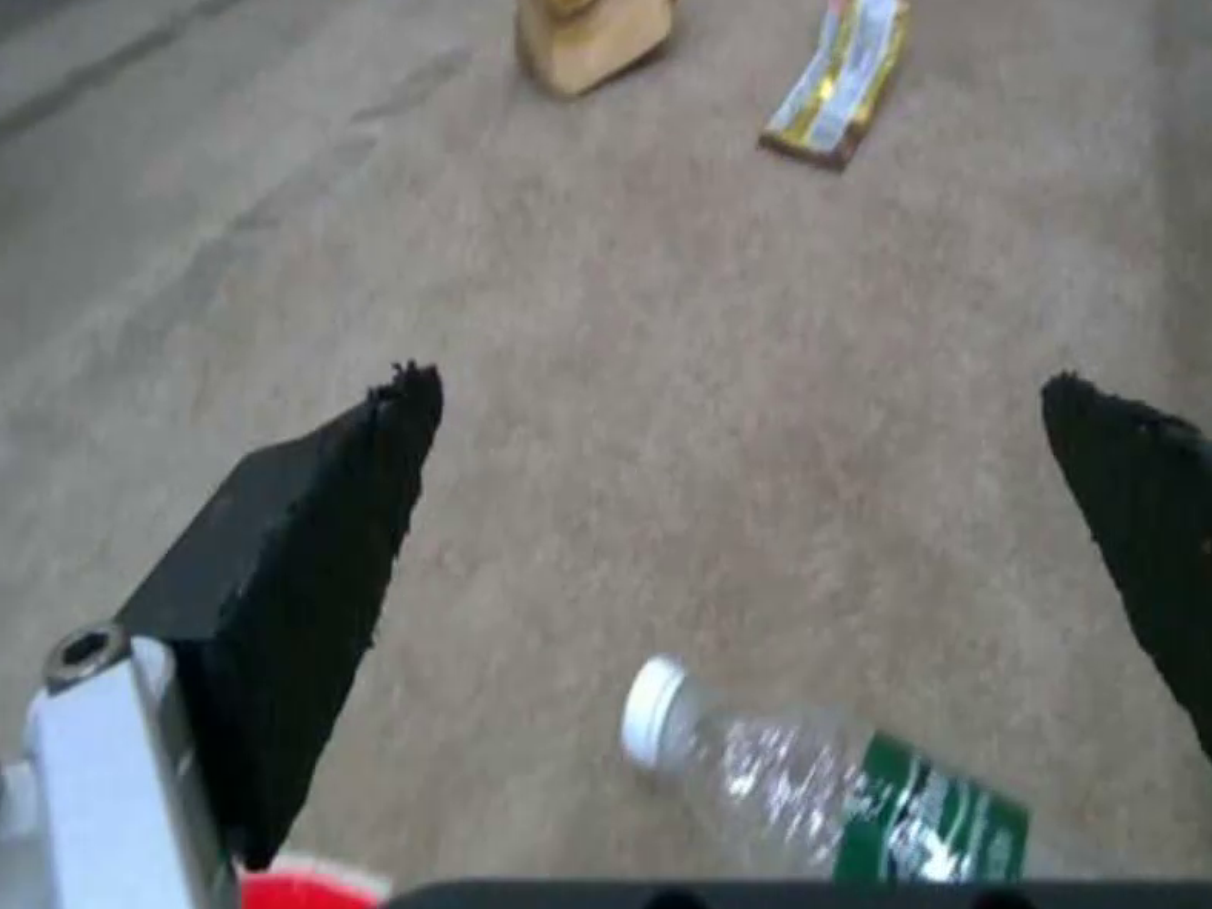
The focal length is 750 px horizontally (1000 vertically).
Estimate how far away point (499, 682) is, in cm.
34.8
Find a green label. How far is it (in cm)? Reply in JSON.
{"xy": [923, 822], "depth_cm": 24.3}
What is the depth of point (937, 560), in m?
0.378
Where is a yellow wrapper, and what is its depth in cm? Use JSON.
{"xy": [825, 114], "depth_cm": 63.3}
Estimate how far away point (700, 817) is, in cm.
30.3
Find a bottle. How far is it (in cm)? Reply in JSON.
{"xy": [809, 795], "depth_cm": 26.4}
